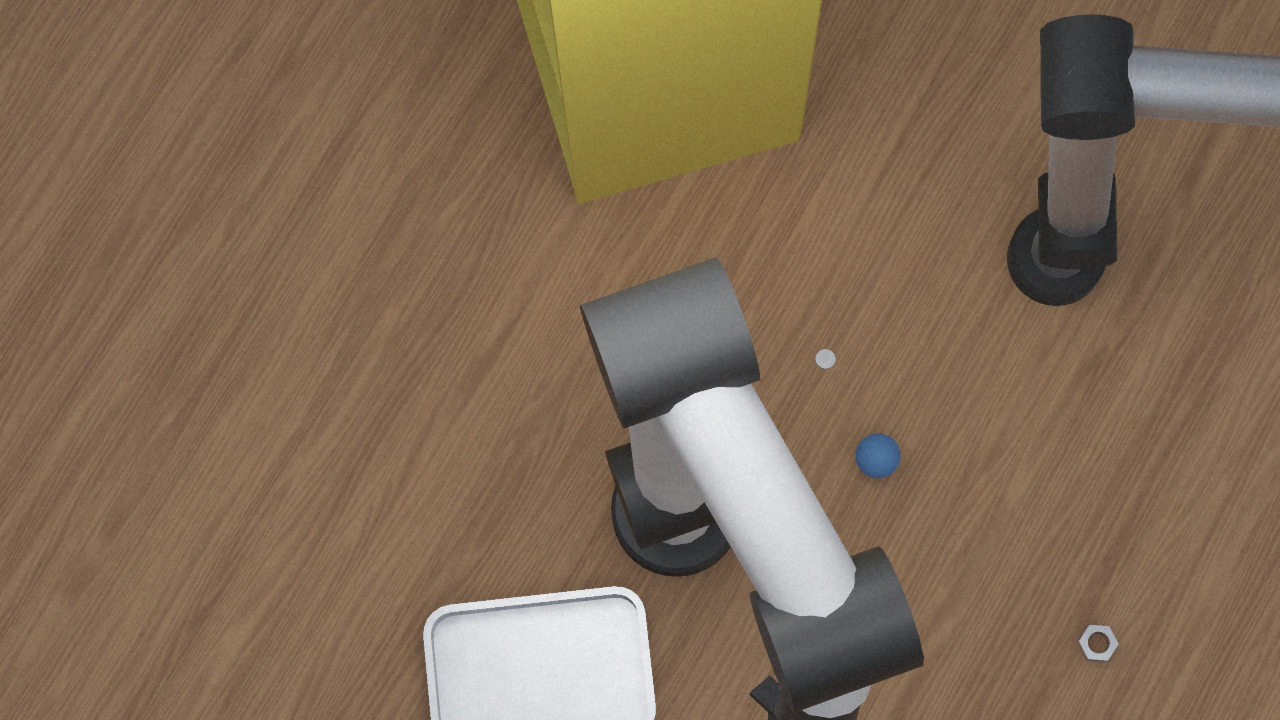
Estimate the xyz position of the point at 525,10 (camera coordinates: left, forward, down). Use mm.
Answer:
(114, 2546, -348)

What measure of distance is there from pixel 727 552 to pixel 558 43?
594mm

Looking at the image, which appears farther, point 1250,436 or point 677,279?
point 1250,436

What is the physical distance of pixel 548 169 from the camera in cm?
251.6

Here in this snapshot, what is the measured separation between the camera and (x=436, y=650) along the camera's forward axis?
241.1cm

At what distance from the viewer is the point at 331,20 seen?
2.553m

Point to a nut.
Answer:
(1106, 635)

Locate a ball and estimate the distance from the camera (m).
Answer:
[878,455], 2.406 m

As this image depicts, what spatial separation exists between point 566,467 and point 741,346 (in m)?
0.714

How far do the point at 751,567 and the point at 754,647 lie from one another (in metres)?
0.586

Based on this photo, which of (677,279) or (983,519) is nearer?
(677,279)

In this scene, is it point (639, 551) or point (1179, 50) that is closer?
point (1179, 50)

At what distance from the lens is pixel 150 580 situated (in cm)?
243.2

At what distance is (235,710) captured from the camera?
7.887 ft

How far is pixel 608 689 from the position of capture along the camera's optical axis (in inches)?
94.51

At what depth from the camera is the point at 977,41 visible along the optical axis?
254.0 cm

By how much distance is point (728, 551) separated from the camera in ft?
7.975

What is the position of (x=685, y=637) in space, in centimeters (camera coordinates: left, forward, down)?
(-4.3, 241.3, 26.2)

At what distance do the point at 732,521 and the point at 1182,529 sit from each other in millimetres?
759
